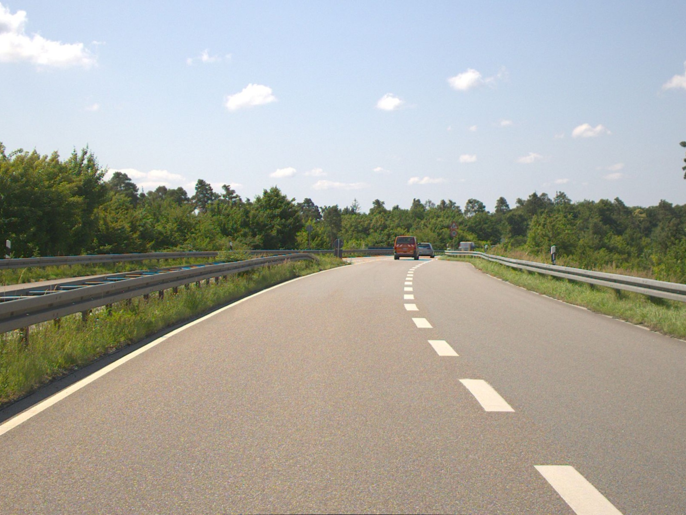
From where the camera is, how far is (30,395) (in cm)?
1366

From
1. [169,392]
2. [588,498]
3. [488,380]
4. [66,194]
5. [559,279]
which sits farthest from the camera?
[66,194]

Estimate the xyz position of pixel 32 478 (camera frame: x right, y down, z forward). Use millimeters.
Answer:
(-1954, 1378, 9244)

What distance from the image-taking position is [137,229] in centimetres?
7932

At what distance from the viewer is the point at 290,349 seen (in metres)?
20.0

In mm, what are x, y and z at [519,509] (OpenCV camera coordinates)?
(994, 1409, 8293)

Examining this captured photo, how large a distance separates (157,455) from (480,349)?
10.5 m

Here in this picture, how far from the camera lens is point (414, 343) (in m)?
21.4

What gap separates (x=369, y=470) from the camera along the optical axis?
9.66 m

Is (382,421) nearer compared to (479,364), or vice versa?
(382,421)

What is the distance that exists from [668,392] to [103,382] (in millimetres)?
5813

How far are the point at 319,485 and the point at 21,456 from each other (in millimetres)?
2324

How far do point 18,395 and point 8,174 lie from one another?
1899 inches

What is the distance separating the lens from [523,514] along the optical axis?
8170 millimetres

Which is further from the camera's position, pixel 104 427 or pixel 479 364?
pixel 479 364

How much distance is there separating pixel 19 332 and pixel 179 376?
2.22m

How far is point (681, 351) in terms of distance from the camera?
2051 cm

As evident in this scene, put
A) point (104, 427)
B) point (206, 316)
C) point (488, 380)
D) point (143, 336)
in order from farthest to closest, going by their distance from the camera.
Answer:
point (206, 316), point (143, 336), point (488, 380), point (104, 427)

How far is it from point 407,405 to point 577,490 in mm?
4533

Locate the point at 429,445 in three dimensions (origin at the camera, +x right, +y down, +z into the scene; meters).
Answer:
(0.64, 1.37, 10.84)

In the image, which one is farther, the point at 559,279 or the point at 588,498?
the point at 559,279

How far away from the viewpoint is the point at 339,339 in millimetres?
21981

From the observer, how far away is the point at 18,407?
12.9 metres
